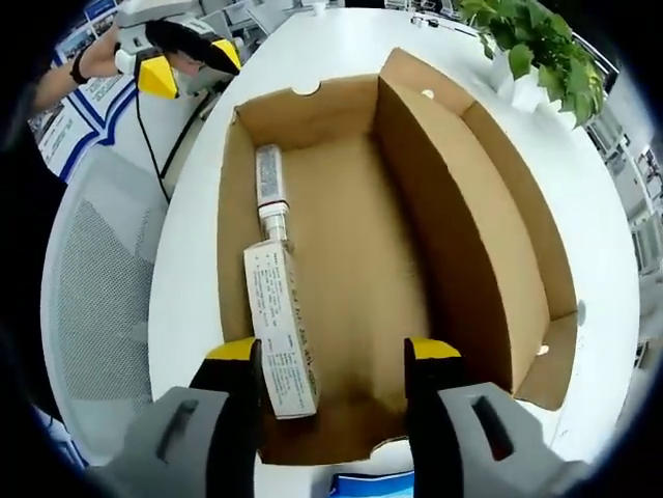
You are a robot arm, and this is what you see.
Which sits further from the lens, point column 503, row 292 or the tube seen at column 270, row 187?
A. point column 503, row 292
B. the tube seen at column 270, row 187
B.
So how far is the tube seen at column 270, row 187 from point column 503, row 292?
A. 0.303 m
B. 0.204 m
B.
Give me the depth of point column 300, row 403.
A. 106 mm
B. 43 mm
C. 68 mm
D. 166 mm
A.
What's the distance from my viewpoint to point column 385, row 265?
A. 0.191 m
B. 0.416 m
A.
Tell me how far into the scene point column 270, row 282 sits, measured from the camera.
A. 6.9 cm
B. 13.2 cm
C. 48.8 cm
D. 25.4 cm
B.
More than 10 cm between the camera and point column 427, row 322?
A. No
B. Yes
B.
